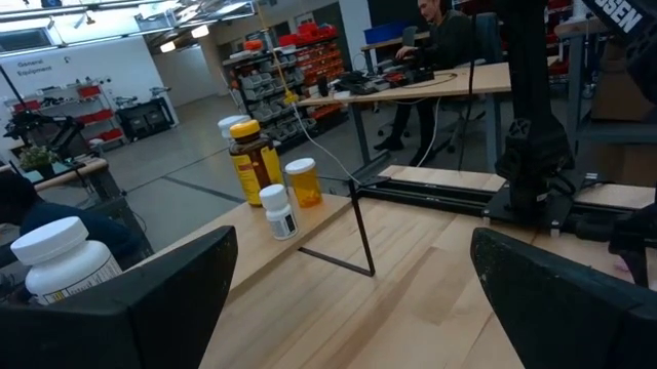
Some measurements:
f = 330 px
1. If a curtain were drawn across the photo starting from the right edge, would the small white bottle at (74,264) be hidden before the centre is?
no
2. To tow the white cap at (53,239) toward the nearer side edge of the picture, do you pull it left?
yes
3. Taking the gripper as zero, is the small white bottle at (74,264)'s sideways error toward the camera's left or right?
left
